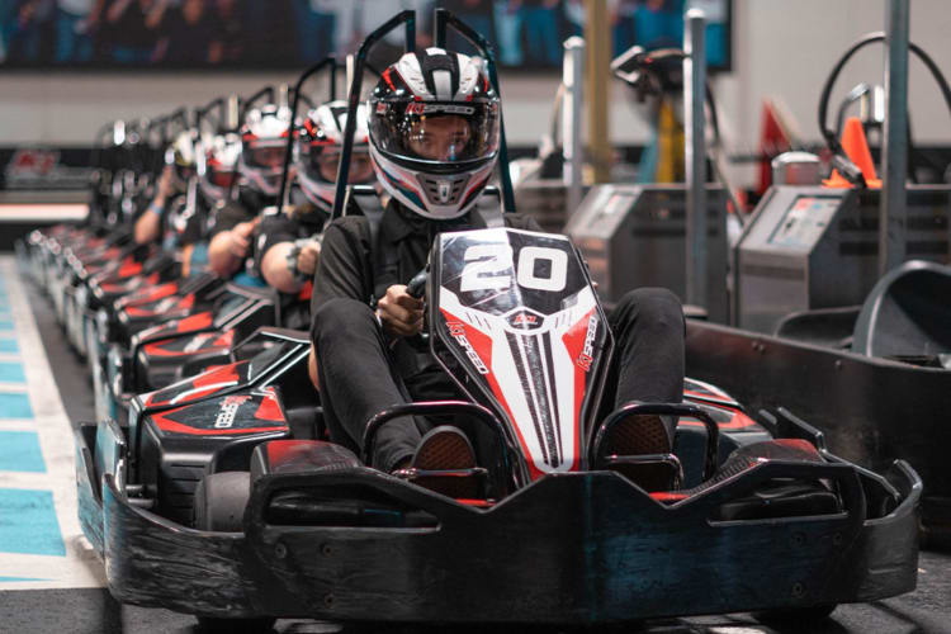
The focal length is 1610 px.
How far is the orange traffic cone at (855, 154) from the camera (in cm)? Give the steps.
Edges: (852, 116), (852, 186)
Actual size ≈ 28.3 cm
Apparent size = 186 - 116 = 70 px
Distance from the camera = focal length · actual size / apparent size = 1610 · 28.3 / 70 = 650.9 cm
